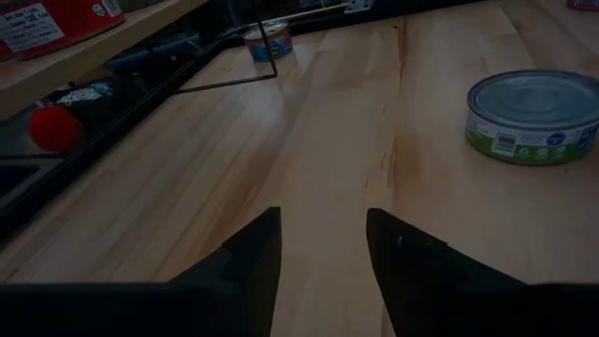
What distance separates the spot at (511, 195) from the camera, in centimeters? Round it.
About 20 centimeters

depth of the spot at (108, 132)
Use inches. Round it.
About 17 inches

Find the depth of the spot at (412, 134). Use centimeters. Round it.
About 28 centimeters

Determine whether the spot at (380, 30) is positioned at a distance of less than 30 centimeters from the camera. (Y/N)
N

